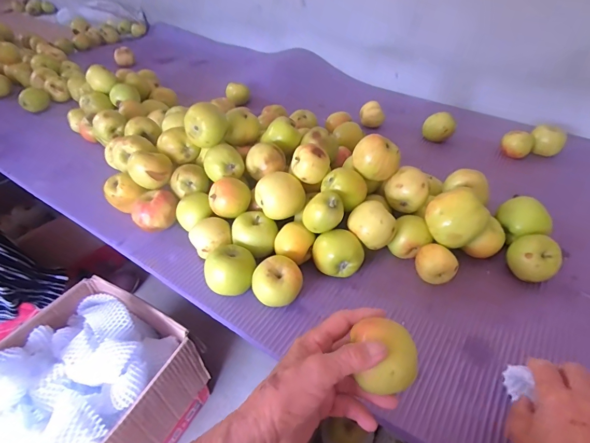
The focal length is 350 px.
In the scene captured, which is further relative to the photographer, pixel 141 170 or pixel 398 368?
pixel 141 170

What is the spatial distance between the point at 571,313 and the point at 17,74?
130.3cm

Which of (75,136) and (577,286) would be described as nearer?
(577,286)

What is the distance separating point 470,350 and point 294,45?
956 millimetres

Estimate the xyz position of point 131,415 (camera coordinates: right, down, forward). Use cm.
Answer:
(-24.0, 28.4, 51.8)

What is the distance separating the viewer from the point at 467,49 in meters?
0.78

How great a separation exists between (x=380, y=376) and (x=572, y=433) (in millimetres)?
154

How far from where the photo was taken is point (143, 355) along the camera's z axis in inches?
23.10

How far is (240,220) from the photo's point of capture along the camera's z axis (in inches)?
19.54

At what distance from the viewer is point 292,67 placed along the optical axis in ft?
3.40

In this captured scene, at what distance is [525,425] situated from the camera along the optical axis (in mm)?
299

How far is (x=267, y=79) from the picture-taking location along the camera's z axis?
102.2cm

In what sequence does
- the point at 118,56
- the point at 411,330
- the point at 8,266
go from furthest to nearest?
the point at 118,56, the point at 8,266, the point at 411,330

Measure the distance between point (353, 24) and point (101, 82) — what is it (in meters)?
0.63

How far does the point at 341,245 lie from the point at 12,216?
923 mm

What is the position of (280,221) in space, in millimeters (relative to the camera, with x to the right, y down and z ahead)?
(-20, 0, 504)

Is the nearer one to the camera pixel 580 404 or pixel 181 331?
pixel 580 404

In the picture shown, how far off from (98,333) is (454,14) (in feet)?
3.07

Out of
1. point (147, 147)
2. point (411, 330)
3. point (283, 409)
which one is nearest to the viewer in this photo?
point (283, 409)

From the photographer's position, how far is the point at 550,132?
2.282 feet

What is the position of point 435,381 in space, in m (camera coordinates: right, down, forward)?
(0.154, 0.175, 0.387)

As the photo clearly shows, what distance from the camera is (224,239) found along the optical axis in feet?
1.59

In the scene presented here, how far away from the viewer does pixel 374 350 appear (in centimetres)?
26.6
